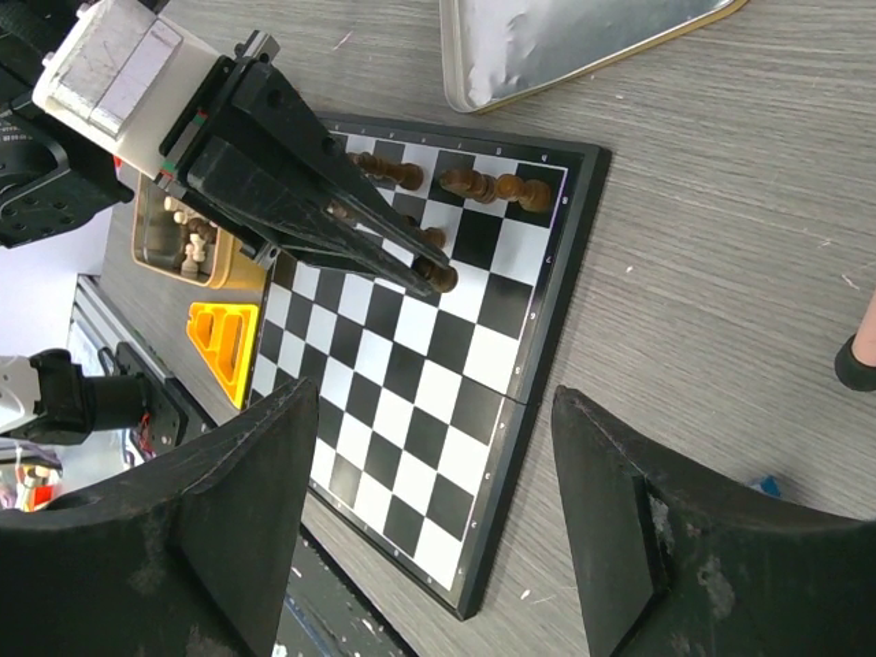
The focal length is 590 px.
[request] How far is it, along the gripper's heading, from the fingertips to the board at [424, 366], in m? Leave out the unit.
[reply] 0.14
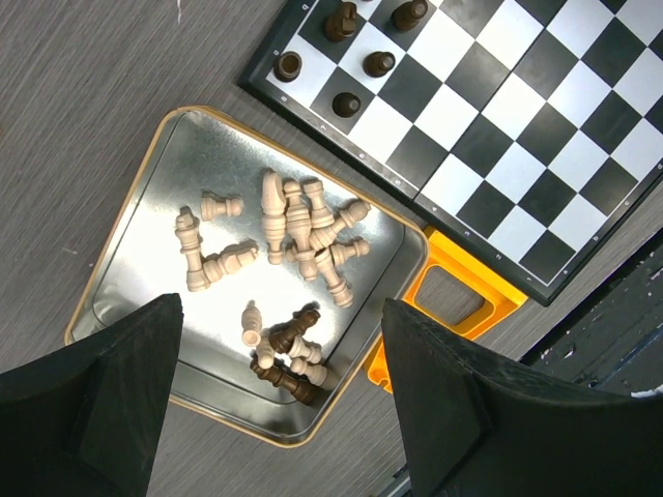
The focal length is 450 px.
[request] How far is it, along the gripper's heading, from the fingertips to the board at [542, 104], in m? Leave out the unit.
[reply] 0.18
